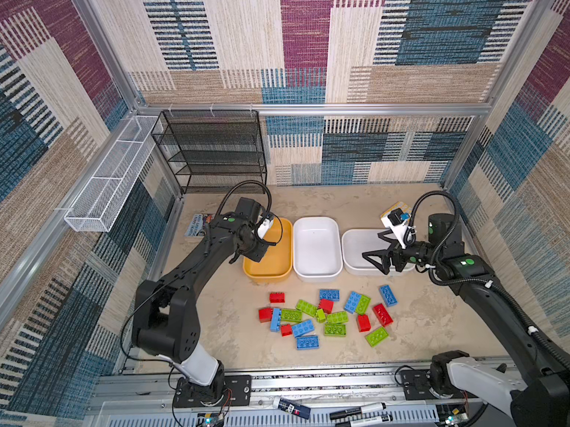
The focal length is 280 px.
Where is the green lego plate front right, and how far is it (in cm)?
(378, 336), 83.0 cm
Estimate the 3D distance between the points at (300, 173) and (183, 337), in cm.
88.1
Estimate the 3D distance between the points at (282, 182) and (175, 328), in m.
0.883
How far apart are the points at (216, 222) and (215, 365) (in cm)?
32.8
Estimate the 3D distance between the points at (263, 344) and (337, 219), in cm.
53.4
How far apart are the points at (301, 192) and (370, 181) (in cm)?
32.3
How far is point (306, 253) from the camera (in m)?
1.025
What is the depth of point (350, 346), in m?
0.815
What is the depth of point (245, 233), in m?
0.650
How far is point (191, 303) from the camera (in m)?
0.458
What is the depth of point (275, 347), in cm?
81.7
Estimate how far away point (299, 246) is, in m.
1.039
